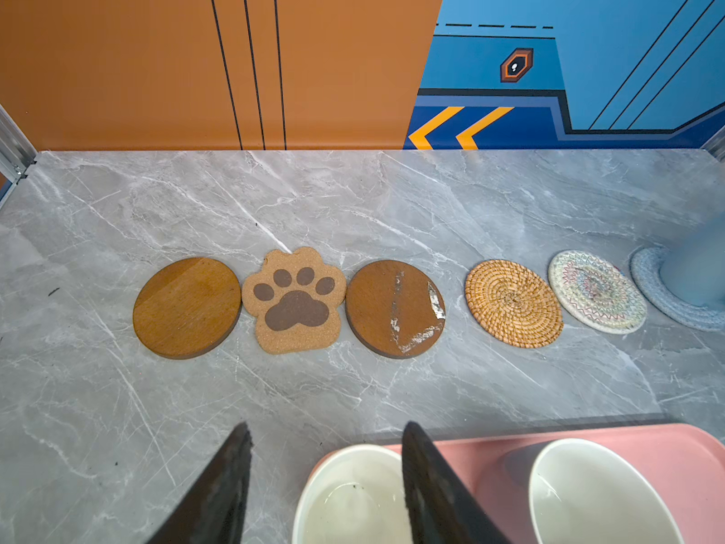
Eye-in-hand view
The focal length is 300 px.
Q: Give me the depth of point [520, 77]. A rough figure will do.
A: 48 centimeters
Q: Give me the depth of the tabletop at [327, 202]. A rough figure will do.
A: 42 centimeters
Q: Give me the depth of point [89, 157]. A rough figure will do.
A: 41 centimeters
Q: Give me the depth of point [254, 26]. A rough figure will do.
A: 36 centimeters
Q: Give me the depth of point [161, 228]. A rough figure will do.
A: 36 centimeters
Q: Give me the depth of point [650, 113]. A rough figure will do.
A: 57 centimeters
